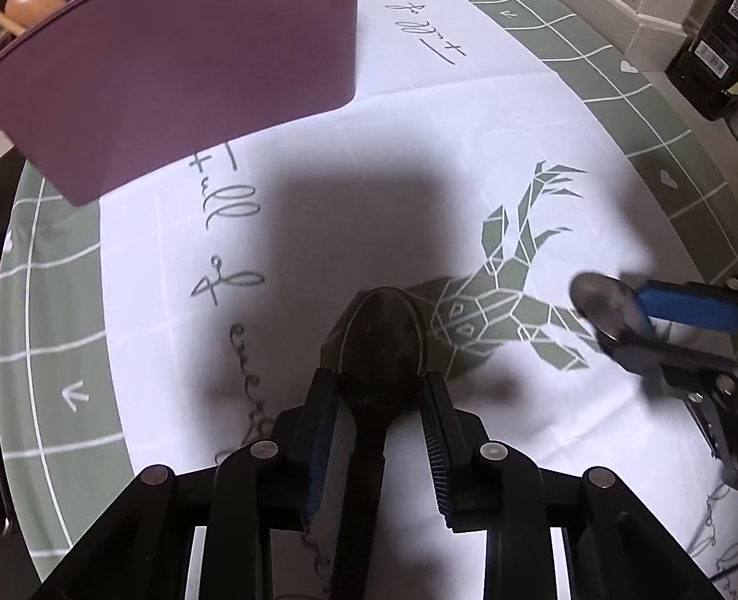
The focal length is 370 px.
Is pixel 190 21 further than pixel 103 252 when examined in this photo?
No

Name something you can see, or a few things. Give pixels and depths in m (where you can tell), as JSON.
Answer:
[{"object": "wooden spoon", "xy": [33, 2]}, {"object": "dark spoon", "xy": [377, 344], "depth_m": 0.134}]

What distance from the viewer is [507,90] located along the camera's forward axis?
18.5 cm

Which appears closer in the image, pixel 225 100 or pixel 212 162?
pixel 225 100

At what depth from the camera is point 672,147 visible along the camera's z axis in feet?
0.561

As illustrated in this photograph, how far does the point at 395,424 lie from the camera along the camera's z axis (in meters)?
0.124

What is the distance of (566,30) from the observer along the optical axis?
208 millimetres

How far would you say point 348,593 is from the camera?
3.89 inches

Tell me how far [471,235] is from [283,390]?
98 mm

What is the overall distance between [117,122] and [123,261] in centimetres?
6.6

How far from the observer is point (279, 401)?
0.416 ft

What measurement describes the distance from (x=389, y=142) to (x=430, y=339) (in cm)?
9.8

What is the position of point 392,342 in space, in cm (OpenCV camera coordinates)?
(0.9, 1.6, 13.4)

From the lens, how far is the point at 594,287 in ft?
0.462

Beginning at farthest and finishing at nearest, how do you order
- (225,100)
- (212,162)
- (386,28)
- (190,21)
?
(386,28) → (212,162) → (225,100) → (190,21)

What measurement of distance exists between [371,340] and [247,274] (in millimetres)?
57

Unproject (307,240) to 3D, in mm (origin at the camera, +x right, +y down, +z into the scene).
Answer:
(-26, -24, 148)

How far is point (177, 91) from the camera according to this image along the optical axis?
0.126 meters
